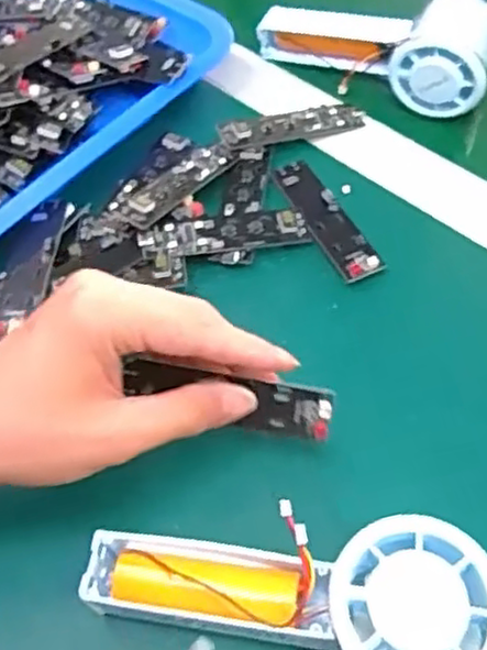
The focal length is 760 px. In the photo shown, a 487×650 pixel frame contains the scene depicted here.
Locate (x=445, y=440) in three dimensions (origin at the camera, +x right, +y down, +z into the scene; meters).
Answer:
(0.092, 0.052, 0.357)

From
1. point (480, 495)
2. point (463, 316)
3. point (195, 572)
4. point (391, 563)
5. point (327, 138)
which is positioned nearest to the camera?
point (391, 563)

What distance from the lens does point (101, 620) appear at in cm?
32.0

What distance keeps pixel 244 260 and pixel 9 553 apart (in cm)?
18.2

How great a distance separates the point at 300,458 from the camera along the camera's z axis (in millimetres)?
360

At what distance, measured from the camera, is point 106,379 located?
29.0 centimetres

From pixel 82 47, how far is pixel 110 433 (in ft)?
0.96

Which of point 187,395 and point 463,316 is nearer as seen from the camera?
point 187,395

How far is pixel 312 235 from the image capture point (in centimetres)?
41.4

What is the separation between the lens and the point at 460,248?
0.42 m

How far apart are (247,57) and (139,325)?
0.29 meters

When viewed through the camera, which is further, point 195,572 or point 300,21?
point 300,21

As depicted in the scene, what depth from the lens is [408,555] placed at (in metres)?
0.27

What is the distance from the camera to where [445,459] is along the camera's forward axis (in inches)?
13.87

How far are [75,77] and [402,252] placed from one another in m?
0.22

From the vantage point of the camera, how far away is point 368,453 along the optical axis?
0.36 metres

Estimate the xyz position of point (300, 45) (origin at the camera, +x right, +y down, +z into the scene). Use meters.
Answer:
(0.038, -0.188, 0.493)

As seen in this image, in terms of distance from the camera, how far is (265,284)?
1.330 ft

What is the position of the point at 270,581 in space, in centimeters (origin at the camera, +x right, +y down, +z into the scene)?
(1.0, 9.5, 29.6)

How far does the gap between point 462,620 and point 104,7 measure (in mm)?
422

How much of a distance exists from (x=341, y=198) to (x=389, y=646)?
0.818 feet

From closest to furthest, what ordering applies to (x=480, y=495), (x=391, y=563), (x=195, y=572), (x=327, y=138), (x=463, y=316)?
1. (x=391, y=563)
2. (x=195, y=572)
3. (x=480, y=495)
4. (x=463, y=316)
5. (x=327, y=138)

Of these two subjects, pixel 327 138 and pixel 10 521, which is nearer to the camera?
pixel 10 521
